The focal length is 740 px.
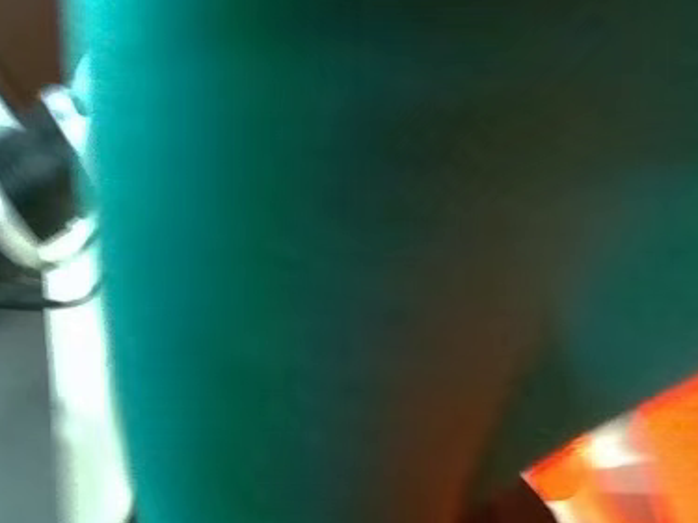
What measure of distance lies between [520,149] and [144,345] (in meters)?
0.031

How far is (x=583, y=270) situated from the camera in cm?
6.2

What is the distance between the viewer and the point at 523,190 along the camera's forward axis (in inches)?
2.24

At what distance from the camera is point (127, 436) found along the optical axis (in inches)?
2.13

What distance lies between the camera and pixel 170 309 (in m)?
0.053

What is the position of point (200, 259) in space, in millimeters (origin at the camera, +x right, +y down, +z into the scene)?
(-11, 0, 52)

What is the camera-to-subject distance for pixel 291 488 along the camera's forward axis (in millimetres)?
55

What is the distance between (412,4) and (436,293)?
20 millimetres

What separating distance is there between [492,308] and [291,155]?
20mm

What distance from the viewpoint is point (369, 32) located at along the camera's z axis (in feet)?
0.167

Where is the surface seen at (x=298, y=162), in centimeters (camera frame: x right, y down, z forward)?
(-0.4, -0.7, 5.1)

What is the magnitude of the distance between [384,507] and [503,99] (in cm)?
3.2

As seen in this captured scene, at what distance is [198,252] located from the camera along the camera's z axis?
0.052 m

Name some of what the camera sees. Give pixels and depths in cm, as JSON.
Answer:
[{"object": "pack", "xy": [414, 196], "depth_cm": 5.4}]

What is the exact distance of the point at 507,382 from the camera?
6.2 centimetres
